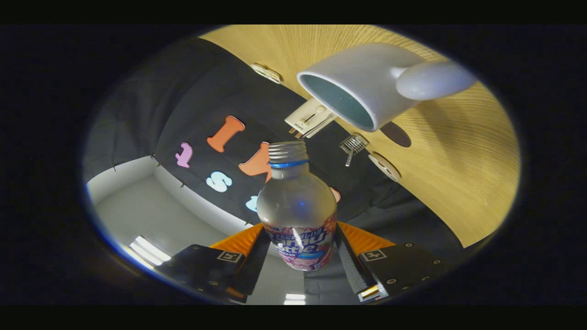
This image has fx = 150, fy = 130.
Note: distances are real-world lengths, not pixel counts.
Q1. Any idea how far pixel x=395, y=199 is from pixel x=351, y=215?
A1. Roughly 48.3 cm

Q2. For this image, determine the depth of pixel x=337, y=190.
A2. Roughly 118.7 cm

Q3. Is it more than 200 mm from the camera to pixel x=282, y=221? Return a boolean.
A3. False

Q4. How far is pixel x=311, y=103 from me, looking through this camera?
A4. Roughly 47.0 cm

